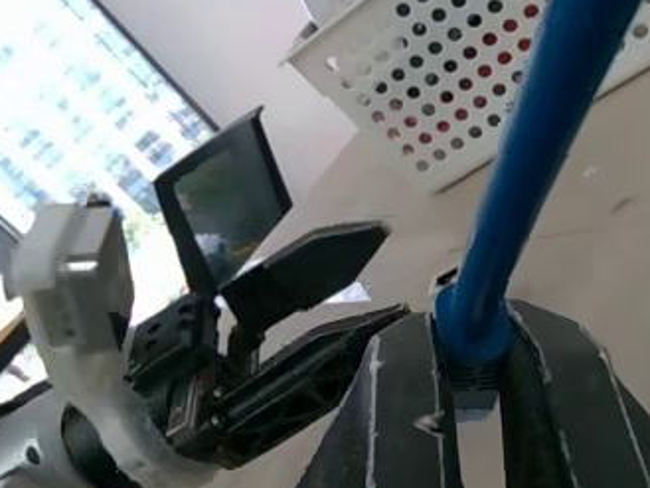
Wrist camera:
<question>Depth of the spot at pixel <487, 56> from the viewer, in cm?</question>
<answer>approx. 47 cm</answer>
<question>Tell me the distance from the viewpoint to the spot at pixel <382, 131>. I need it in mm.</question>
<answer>approx. 526 mm</answer>
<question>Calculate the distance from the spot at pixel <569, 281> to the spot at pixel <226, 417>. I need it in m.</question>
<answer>approx. 0.16 m</answer>
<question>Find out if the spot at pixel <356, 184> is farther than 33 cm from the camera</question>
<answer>yes</answer>
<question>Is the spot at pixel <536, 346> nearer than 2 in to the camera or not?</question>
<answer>no</answer>
